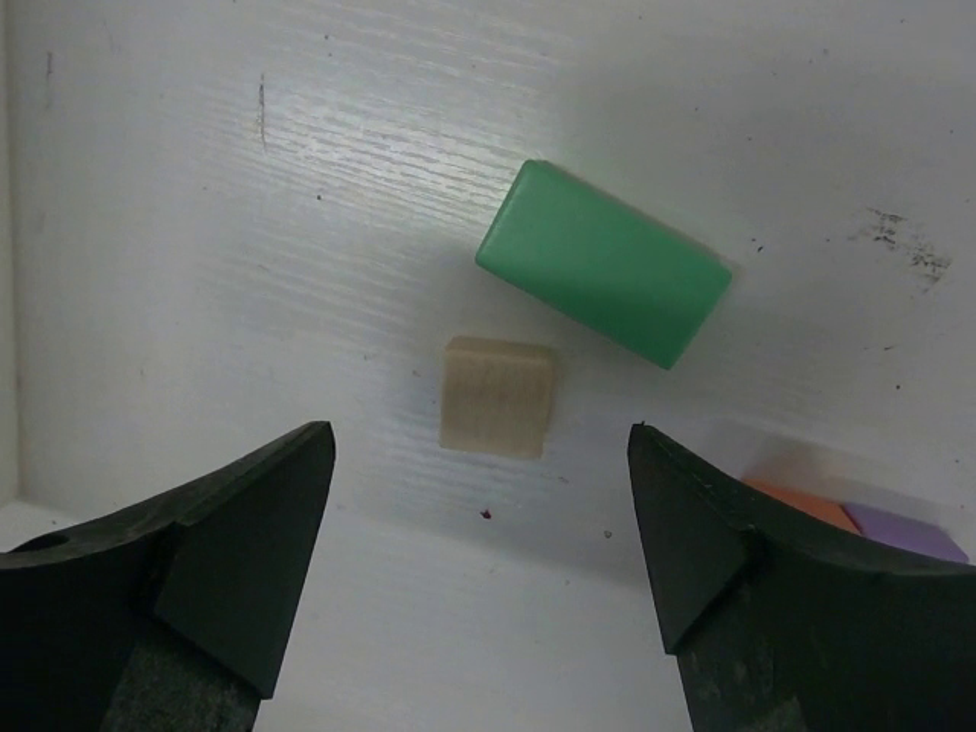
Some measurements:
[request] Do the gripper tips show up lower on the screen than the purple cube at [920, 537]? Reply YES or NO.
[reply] NO.
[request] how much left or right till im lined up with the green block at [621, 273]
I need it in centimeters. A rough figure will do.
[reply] Right 4 cm.
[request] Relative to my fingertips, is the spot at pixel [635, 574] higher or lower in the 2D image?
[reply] Lower.
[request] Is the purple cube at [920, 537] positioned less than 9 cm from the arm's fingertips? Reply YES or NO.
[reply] NO.
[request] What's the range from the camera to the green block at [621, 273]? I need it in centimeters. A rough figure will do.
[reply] 15 cm.
